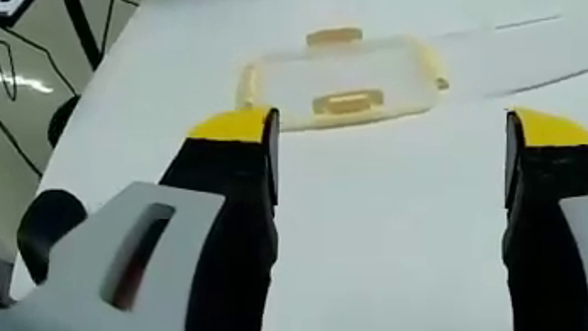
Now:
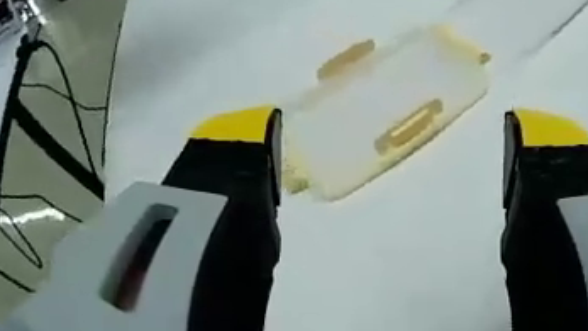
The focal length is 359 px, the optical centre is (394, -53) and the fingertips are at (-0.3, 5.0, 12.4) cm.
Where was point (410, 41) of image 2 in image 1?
[391, 47]
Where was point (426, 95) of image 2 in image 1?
[371, 85]
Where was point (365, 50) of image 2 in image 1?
[352, 36]
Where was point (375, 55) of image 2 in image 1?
[357, 44]
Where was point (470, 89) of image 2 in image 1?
[416, 101]
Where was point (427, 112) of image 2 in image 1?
[366, 98]
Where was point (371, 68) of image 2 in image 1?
[346, 54]
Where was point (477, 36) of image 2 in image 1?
[450, 66]
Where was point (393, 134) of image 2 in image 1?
[331, 101]
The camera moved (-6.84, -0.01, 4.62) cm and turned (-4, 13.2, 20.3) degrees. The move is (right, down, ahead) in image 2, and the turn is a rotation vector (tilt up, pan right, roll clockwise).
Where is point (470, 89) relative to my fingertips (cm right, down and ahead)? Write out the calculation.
In image 1: (416, 101)
Lens distortion: small
Without the rotation = (416, 101) rotated by (4, -13.2, -20.3) degrees = (382, 70)
Disparity in x = 382 - 470 = -88 px
Pixels from centre = 382 - 394 = -12 px
Depth = (focal length · move right - pixels from centre · move ahead) / disparity = (359 · (-6.84) - (-12) · 4.62) / (-88) = (-2455.56 - (-55.44)) / (-88) = -2400.12 / (-88) = 27.3 cm
Right of the camera ≈ 6.2 cm
Down from the camera ≈ 11.6 cm
From the fingertips = (right, down, depth) - fingertips = (6.2, 11.6, 27.3) - (-0.3, 5.0, 12.4) = (6.5, 6.6, 14.9) cm
Between the fingers? no
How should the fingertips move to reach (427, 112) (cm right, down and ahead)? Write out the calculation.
In image 1: (366, 98)
Lens distortion: significant, but it mostly cancels in the depth
Without the rotation = (366, 98) rotated by (4, -13.2, -20.3) degrees = (335, 88)
Disparity in x = 335 - 427 = -92 px
Pixels from centre = 335 - 394 = -59 px
Depth = (focal length · move right - pixels from centre · move ahead) / disparity = (359 · (-6.84) - (-59) · 4.62) / (-92) = (-2455.56 - (-272.58)) / (-92) = -2182.98 / (-92) = 23.7 cm
Right of the camera ≈ 2.4 cm
Down from the camera ≈ 11.8 cm
From the fingertips = (right, down, depth) - fingertips = (2.4, 11.8, 23.7) - (-0.3, 5.0, 12.4) = (2.7, 6.8, 11.3) cm
Between the fingers? no
